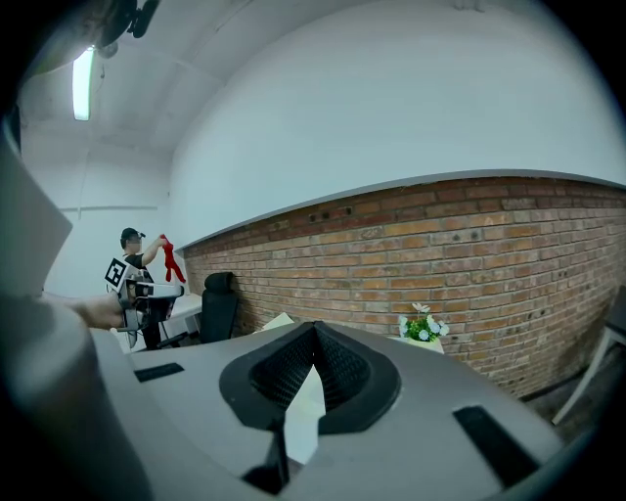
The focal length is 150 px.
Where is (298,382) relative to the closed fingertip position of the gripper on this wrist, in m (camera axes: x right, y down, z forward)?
(-0.004, 0.034, -0.027)

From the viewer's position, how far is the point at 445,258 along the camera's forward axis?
0.50 meters

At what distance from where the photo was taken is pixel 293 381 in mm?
75

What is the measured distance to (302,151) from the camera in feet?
1.94

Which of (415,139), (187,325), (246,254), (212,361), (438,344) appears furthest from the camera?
(187,325)

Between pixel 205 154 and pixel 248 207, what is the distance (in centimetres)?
91.9

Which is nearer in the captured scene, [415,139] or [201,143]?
[415,139]

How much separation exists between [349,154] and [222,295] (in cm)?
130.3

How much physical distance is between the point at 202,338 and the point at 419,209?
71.43 inches

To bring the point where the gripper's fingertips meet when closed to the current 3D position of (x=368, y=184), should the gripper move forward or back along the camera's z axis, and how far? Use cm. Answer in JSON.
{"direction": "forward", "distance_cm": 38.3}

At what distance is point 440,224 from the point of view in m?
0.50

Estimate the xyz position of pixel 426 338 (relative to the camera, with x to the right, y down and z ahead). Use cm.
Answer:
(39.8, 30.9, 41.1)

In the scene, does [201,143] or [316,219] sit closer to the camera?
[316,219]

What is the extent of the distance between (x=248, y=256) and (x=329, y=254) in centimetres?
63.9

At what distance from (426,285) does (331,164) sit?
0.64 meters

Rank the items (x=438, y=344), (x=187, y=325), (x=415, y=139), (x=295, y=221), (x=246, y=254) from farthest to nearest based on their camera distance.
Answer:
(x=187, y=325) > (x=246, y=254) > (x=295, y=221) > (x=438, y=344) > (x=415, y=139)

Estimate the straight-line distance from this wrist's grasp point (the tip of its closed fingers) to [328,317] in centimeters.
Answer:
74.9

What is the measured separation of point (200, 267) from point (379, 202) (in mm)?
1997

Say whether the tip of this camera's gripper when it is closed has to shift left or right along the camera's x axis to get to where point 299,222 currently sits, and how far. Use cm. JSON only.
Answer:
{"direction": "left", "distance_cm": 8.0}

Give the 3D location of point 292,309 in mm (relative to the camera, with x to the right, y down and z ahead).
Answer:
(-142, 368, 897)

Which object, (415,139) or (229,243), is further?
(229,243)

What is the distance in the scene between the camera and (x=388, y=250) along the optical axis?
610 millimetres

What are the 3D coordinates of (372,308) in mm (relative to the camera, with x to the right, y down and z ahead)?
(274, 277, 666)

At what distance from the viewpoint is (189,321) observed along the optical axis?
6.072ft

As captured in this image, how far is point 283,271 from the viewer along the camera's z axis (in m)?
0.90

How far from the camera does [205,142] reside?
102.7 cm

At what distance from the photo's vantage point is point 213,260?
134.2cm
